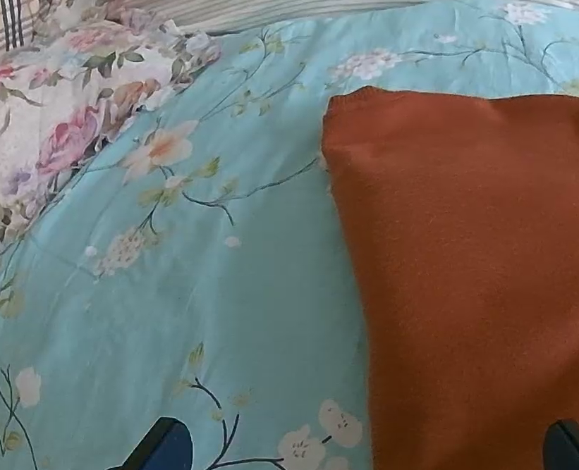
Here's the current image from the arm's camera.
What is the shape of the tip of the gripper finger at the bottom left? The tip of the gripper finger is rounded.
Could you estimate how much farther the floral pillow at (45, 127) is from the camera than the spot at pixel (387, 415)? Reply in plain English. 29.7 centimeters farther.
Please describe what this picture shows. The picture shows a piece of rust-orange fabric lying on a turquoise floral sheet, with ruffled floral fabric at the upper left and dark gripper tips at the bottom edge.
Who's closer to the camera, the rust-orange knitted garment at (525, 282) or the turquoise floral sheet at (179, 275)? Reply in plain English. Pretty sure it's the rust-orange knitted garment.
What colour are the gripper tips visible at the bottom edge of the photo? The gripper tips are black or very dark.
